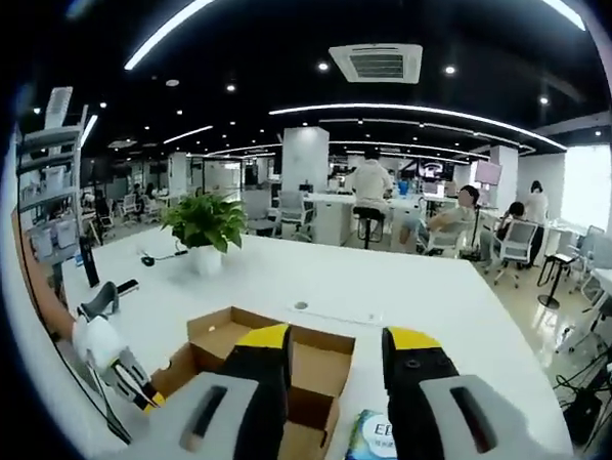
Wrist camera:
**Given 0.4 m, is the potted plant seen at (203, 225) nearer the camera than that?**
No.

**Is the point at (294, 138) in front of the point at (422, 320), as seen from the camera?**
No.

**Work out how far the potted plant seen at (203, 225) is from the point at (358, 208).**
2.2 m.

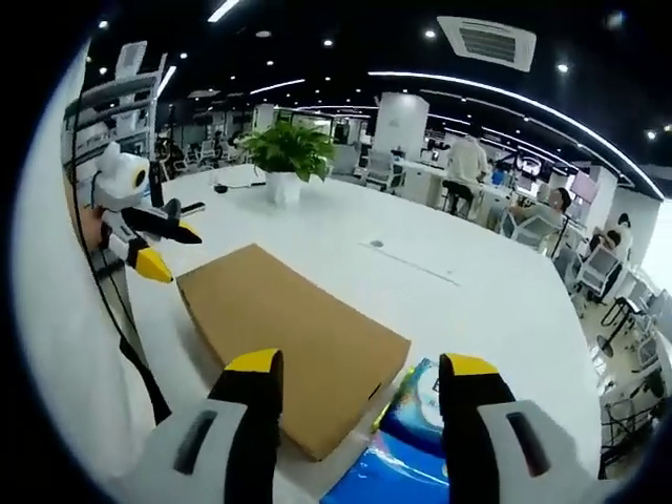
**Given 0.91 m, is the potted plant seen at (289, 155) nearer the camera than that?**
Yes.

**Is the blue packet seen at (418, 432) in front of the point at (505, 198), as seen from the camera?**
Yes.

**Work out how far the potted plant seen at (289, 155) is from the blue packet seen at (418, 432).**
0.8 m.

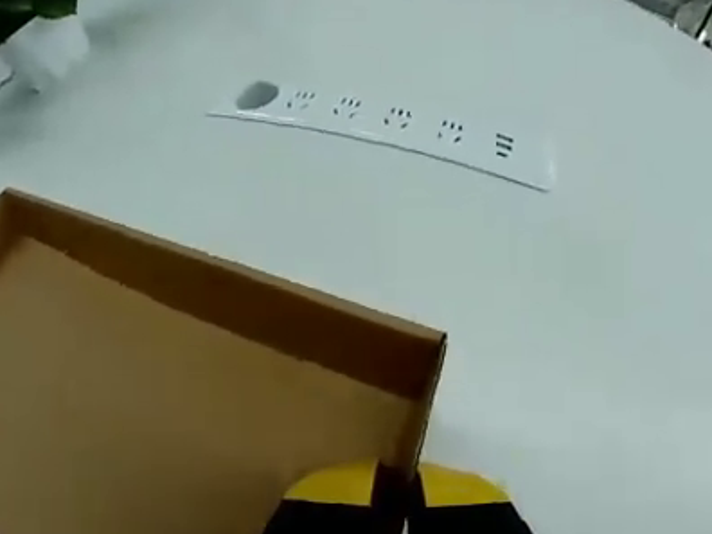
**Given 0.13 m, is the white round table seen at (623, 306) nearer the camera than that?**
No.

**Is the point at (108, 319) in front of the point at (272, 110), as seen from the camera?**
Yes.

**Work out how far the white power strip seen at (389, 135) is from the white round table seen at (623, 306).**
0.2 m.

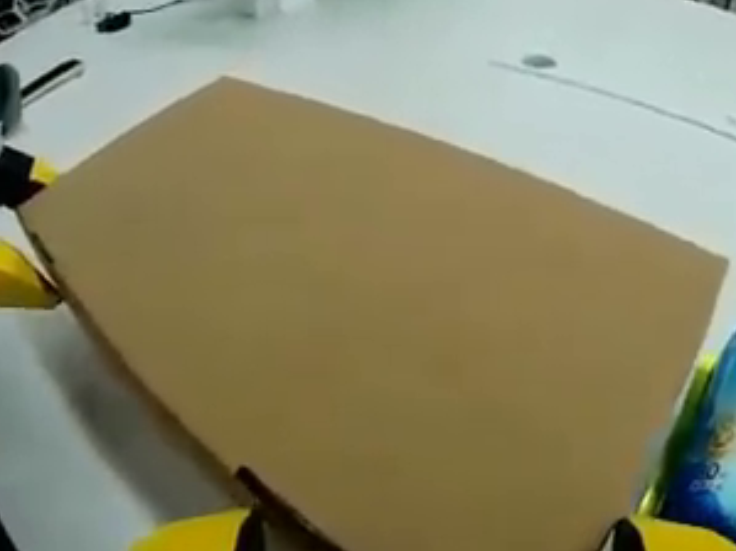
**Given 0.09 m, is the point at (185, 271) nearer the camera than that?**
No.

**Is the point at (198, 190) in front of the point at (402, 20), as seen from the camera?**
Yes.

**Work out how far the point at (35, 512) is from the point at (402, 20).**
0.7 m.

